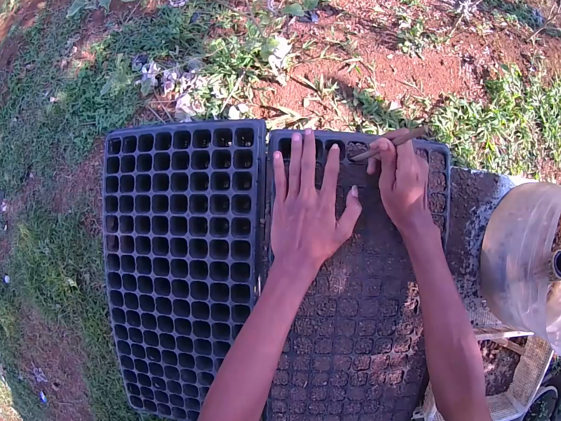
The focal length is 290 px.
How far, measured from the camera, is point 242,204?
1.388 ft

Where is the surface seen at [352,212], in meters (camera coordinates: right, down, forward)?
(0.090, 0.002, 0.351)

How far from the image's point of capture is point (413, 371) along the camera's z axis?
38.0 cm

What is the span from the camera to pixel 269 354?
28.4 centimetres

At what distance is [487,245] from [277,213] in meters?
0.31

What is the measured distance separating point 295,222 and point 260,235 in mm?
70

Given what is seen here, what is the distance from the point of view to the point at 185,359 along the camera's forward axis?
40.3 centimetres

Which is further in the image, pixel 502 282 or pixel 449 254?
pixel 449 254

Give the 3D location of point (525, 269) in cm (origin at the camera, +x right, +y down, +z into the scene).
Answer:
(30.5, 6.6, 25.2)

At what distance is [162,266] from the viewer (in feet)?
1.32

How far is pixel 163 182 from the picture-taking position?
0.40 m

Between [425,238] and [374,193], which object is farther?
[374,193]

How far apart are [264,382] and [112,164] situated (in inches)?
15.36

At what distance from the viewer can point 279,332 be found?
0.30 meters

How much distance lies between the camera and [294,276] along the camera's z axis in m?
0.33

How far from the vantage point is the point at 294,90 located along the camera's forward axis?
3.687 ft

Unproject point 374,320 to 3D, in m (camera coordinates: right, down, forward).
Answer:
(0.138, 0.160, 0.382)

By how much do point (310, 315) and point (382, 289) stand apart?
0.365 ft

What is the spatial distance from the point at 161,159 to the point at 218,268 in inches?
7.21

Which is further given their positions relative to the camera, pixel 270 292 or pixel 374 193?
pixel 374 193

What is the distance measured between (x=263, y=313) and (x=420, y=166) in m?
0.25
